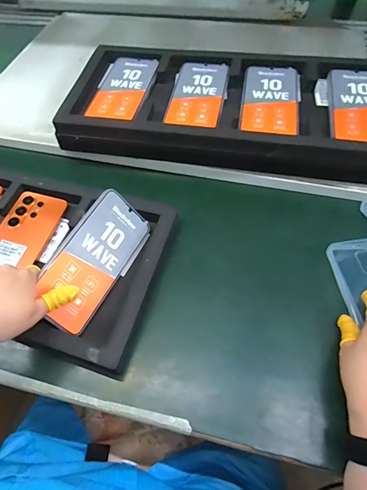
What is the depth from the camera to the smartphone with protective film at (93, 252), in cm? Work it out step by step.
Edge pixels: (132, 206), (47, 319)
True size across the view ≈ 16.9 cm
Size in pixels = √((132 - 47)² + (319 - 206)²) = 141 px
Focal length ≈ 340 px
Depth = focal length · true size / size in pixels = 340 · 16.9 / 141 = 40.8 cm
